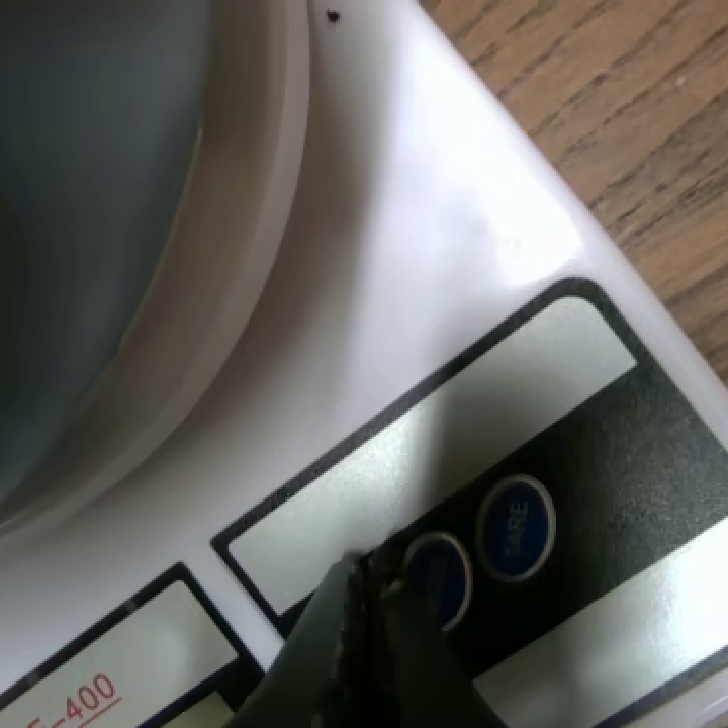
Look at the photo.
Which direction on screen, down or up, brings the round blue TARE button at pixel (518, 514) to the scale at pixel (464, 362)?
Answer: Up.
For horizontal centring in the photo, must the round blue TARE button travel left or right?
Answer: Left.
Based on the image, is the round blue TARE button less than 2.7 centimeters across? Yes or no?
Answer: Yes.
